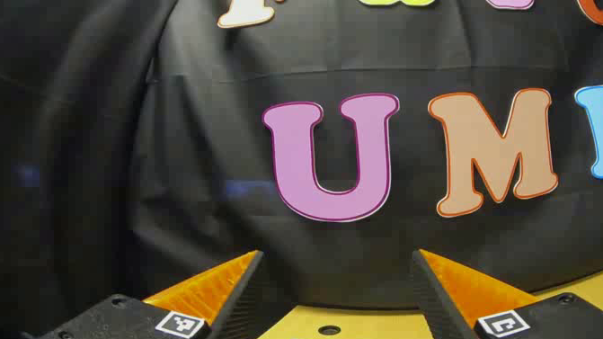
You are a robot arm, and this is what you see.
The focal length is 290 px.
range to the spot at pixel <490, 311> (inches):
3.2
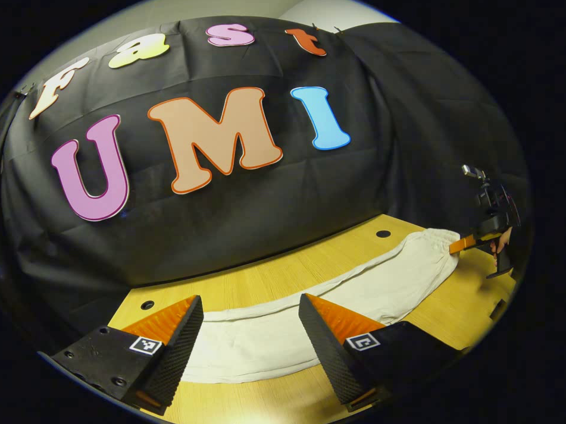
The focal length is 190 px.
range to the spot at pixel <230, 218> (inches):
21.4
